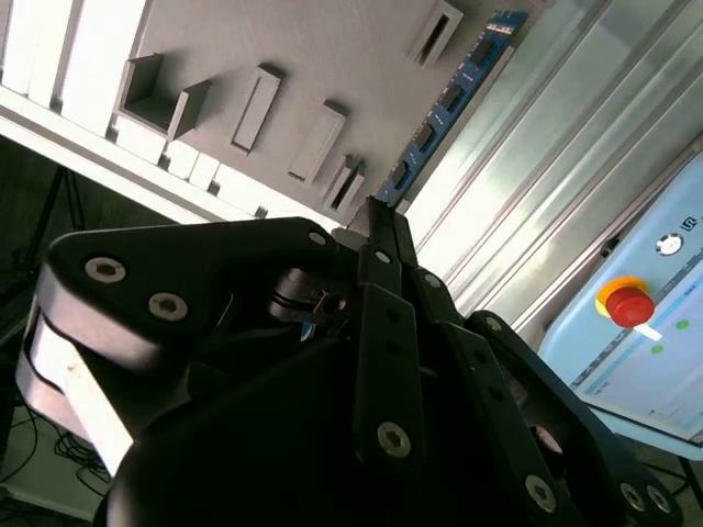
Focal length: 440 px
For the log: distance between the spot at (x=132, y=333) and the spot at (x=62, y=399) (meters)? 0.03
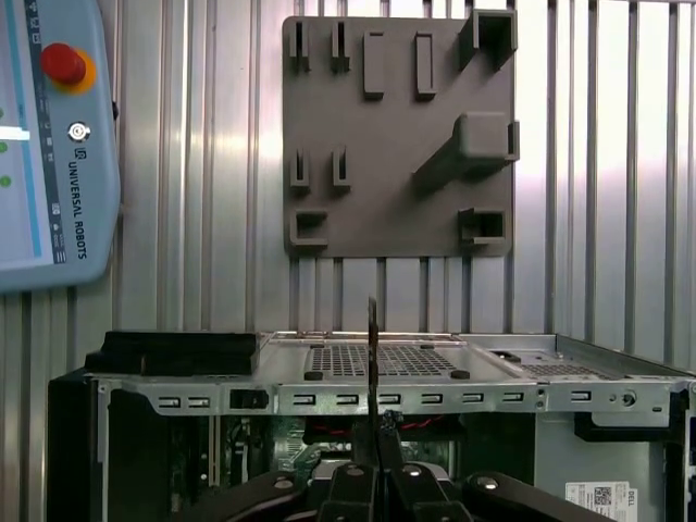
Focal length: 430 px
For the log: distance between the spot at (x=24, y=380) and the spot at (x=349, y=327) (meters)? 0.29
